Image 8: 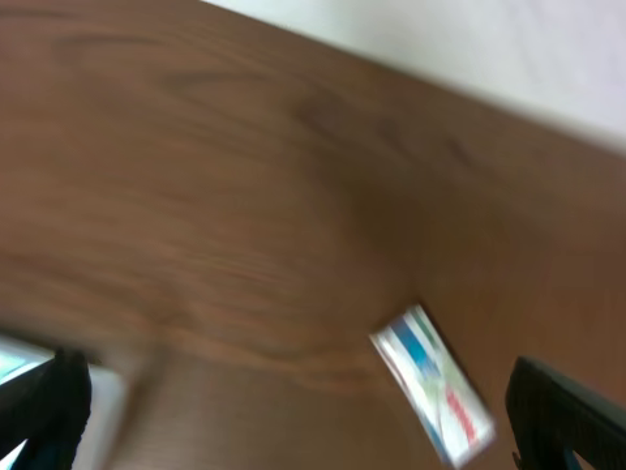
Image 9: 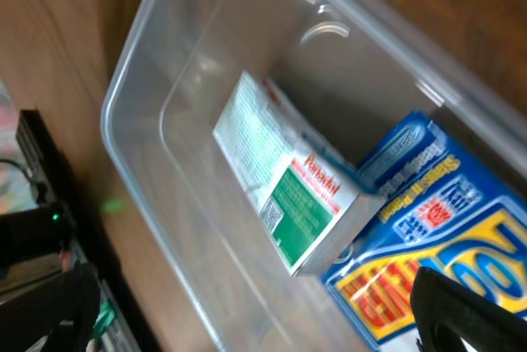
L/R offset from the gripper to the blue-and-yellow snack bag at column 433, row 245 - 7.7 centimeters to the right
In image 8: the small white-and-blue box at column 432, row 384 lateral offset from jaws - 12.0 centimeters to the right
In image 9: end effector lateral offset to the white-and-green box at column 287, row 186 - 1.5 centimeters to the right
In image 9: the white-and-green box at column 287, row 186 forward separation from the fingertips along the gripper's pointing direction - 6.2 centimeters
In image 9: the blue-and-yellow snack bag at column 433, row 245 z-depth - 13.5 centimeters
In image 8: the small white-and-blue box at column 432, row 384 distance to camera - 38.1 centimeters
